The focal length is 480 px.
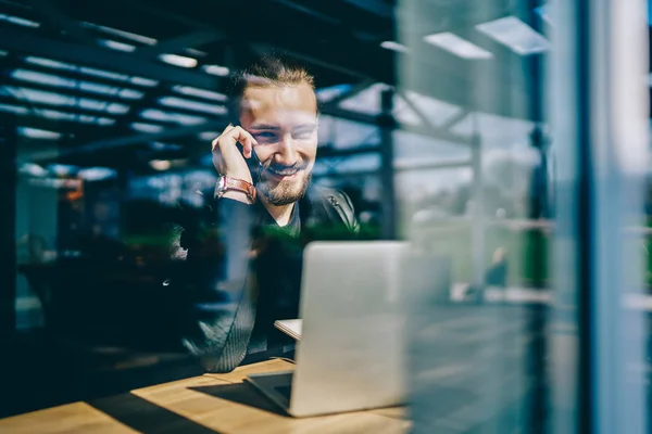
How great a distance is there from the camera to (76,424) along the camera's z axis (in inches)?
60.9

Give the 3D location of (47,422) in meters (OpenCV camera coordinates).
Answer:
(-0.91, 0.67, 1.57)

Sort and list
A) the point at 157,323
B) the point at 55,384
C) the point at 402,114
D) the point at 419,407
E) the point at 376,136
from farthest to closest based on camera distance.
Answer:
1. the point at 157,323
2. the point at 55,384
3. the point at 376,136
4. the point at 402,114
5. the point at 419,407

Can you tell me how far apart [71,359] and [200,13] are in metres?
2.75

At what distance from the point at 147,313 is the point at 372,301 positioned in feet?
8.93

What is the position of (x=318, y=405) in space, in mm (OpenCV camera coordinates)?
(-22, 596, 1530)

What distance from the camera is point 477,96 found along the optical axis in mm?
779

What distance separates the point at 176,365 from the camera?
2408 mm

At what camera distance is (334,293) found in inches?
56.7

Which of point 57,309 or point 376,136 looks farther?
point 57,309

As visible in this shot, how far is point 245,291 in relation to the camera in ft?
7.52

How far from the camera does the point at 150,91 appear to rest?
2.93 meters

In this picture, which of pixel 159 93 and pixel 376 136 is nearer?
pixel 376 136

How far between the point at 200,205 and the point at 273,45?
824 mm

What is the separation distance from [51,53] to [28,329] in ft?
9.72

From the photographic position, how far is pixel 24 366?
3.50 meters

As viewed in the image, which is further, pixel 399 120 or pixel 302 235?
pixel 302 235

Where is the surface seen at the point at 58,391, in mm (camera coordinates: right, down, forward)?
(-1426, 928, 2576)

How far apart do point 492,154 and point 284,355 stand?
1.50 metres

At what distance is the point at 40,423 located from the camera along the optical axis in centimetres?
157

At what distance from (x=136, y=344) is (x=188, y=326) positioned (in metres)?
1.18

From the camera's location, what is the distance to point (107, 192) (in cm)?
351

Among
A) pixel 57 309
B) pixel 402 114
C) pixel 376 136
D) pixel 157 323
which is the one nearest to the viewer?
pixel 402 114
